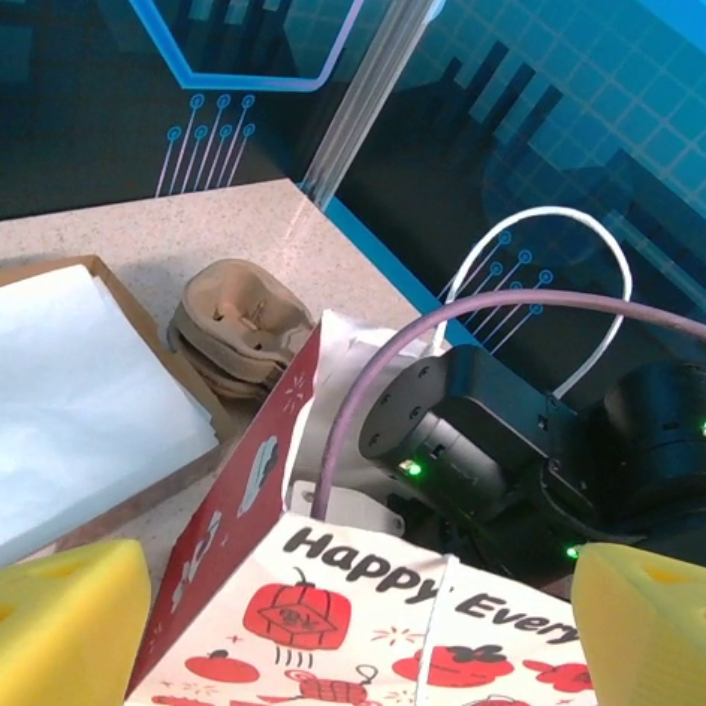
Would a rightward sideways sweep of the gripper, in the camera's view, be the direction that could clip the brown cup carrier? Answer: No.
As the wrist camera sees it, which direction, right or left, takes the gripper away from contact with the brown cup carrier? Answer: Right.
